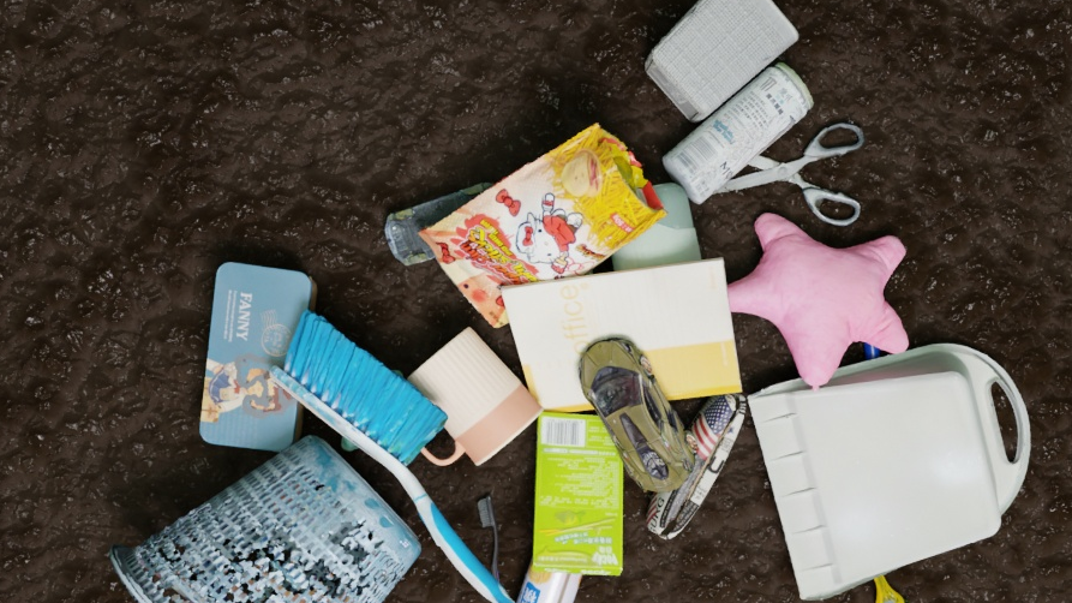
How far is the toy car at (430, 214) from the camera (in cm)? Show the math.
Edge pixels: (385, 221), (491, 185)
Real size: about 10.7 cm
Size in pixels = sqrt((491 - 385)^2 + (221 - 185)^2) = 112 px
Focal length: about 1100 px
Depth = focal length * real size / size in pixels = 1100 * 10.7 / 112 = 105.1 cm
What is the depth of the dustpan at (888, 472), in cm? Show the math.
Edge pixels: (771, 490), (1029, 420)
Real size: about 27.3 cm
Size in pixels = sqrt((1029 - 771)^2 + (490 - 420)^2) = 267 px
Depth = focal length * real size / size in pixels = 1100 * 27.3 / 267 = 112.5 cm
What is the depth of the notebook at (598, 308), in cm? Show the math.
Edge pixels: (516, 350), (732, 323)
Real size: about 20.5 cm
Size in pixels = sqrt((732 - 516)^2 + (350 - 323)^2) = 218 px
Depth = focal length * real size / size in pixels = 1100 * 20.5 / 218 = 103.4 cm
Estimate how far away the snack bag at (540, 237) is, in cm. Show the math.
Edge pixels: (454, 283), (641, 164)
Real size: about 20.2 cm
Size in pixels = sqrt((641 - 454)^2 + (283 - 164)^2) = 222 px
Depth = focal length * real size / size in pixels = 1100 * 20.2 / 222 = 100.1 cm
